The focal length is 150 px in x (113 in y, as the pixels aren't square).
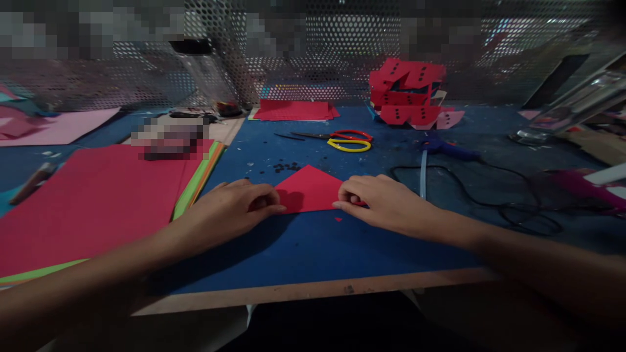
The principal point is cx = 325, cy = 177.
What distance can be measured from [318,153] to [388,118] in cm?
22.1

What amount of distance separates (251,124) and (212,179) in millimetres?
249

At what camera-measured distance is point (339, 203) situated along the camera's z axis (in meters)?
0.223

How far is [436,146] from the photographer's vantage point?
1.064ft

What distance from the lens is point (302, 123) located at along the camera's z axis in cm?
43.1

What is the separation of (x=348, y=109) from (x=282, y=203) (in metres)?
0.459

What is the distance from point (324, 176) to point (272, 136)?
204mm

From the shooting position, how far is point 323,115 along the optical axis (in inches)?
17.96

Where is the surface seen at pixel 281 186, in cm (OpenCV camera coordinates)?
(-7.6, 2.1, 26.7)

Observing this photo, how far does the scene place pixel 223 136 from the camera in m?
0.383

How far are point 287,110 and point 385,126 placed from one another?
11.72 inches

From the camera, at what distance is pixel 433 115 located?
14.54 inches

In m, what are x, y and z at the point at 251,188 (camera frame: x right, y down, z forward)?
(-0.091, 0.019, 0.190)

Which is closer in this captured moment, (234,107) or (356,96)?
(234,107)

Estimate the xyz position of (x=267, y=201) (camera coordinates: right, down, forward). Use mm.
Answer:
(-85, 49, 227)

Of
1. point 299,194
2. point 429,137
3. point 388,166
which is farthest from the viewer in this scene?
point 429,137

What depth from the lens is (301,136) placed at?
0.377 meters

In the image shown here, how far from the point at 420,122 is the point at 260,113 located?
446mm

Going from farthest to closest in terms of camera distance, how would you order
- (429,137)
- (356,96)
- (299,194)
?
(356,96)
(429,137)
(299,194)

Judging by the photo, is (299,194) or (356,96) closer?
(299,194)

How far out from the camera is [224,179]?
27.3 cm

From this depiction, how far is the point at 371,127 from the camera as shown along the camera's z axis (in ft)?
1.396
